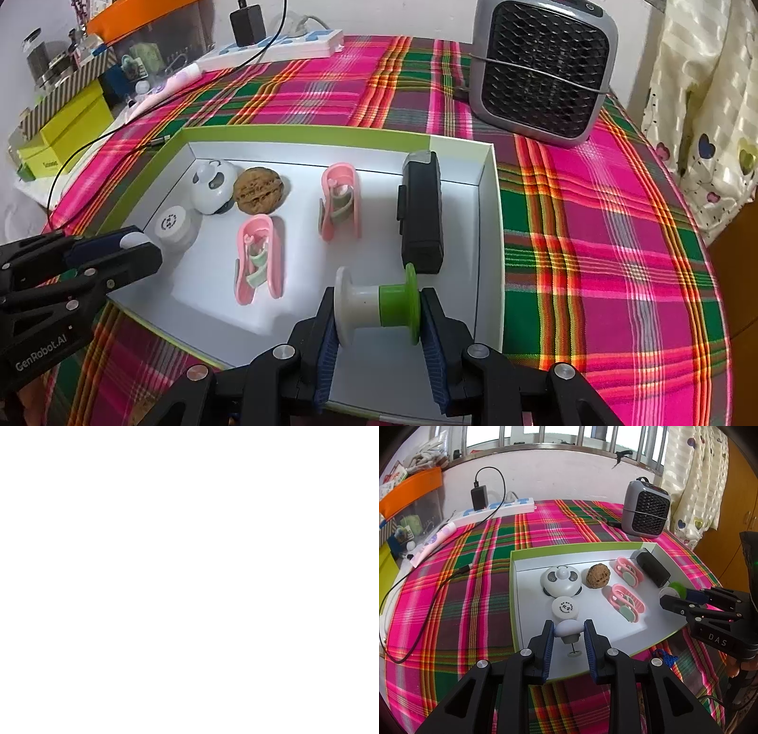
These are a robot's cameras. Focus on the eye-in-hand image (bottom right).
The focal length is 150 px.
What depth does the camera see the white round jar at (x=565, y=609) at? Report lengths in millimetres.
135
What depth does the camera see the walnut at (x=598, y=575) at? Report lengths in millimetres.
164
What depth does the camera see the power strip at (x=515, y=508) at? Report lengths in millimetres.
318
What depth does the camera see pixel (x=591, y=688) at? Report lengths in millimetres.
106
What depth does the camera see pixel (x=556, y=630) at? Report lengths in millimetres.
110
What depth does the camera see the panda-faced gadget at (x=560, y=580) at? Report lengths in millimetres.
161
